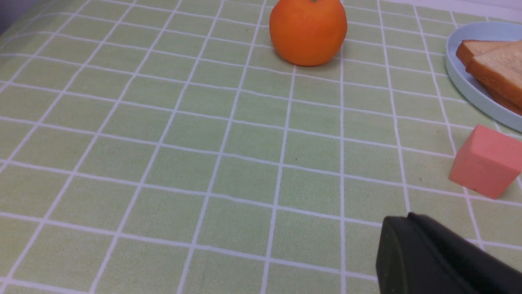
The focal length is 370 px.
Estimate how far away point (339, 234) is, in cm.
25.1
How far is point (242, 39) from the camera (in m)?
0.39
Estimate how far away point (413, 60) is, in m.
0.40
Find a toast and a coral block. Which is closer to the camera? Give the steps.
Toast: at (494, 66), depth ≈ 34.4 cm
Coral block: at (486, 168), depth ≈ 27.0 cm
Comparison: 27.0 < 34.4
Closer: coral block
